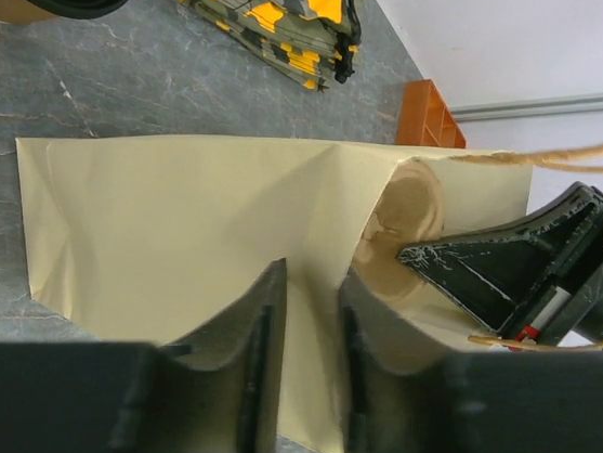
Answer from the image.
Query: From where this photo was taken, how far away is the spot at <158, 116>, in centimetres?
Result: 36.6 cm
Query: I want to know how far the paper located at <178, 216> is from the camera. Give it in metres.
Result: 0.184 m
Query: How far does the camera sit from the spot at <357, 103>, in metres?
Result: 0.639 m
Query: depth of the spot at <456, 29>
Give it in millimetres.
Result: 713 mm
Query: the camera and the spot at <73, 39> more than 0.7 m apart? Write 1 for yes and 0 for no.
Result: 0
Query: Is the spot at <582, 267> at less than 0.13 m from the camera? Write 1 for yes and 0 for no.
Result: 0
